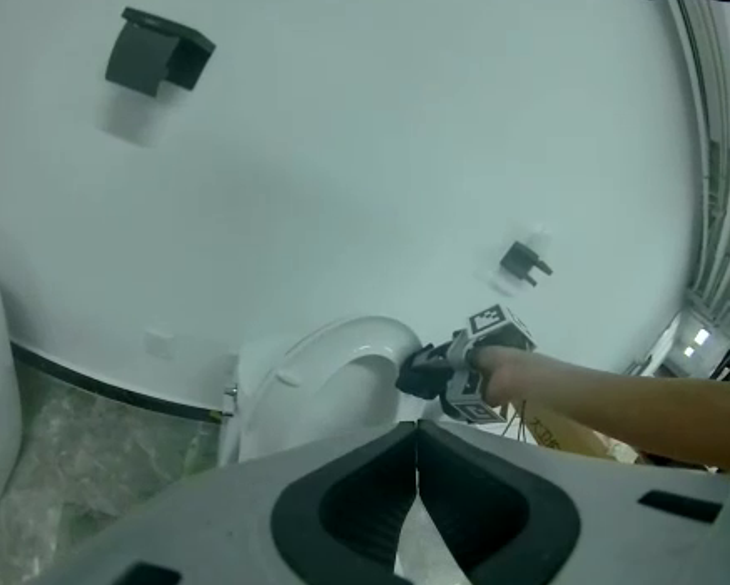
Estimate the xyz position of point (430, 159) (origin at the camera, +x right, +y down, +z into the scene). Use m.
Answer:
(0.154, -0.334, 0.573)

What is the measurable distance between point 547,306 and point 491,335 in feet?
3.167

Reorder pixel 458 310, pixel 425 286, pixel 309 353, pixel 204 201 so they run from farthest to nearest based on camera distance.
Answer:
pixel 458 310, pixel 425 286, pixel 204 201, pixel 309 353

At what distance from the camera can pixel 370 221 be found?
63.1cm

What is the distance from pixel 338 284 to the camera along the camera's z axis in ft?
2.304

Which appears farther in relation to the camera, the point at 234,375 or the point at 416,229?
the point at 416,229

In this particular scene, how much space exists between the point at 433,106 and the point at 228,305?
2.344 ft

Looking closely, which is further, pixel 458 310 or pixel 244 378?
pixel 458 310

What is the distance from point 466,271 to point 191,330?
2.797 feet

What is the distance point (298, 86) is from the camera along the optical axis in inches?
17.20

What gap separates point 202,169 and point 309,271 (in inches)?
13.55

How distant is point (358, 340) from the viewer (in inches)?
16.36

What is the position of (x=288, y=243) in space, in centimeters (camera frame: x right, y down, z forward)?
(-18.9, -12.0, 61.3)

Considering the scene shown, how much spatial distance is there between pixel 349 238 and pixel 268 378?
0.393 metres

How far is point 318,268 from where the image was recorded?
2.179ft

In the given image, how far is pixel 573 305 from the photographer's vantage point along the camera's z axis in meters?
1.070

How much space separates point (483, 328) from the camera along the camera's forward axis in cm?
33.2

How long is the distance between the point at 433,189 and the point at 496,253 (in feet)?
1.106

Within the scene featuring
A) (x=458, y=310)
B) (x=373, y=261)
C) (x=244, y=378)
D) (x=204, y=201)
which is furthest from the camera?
(x=458, y=310)

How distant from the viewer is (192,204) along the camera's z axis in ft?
1.675

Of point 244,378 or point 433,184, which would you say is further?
point 433,184

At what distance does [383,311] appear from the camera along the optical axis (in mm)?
785

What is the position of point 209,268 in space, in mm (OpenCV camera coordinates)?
(-386, -60, 594)
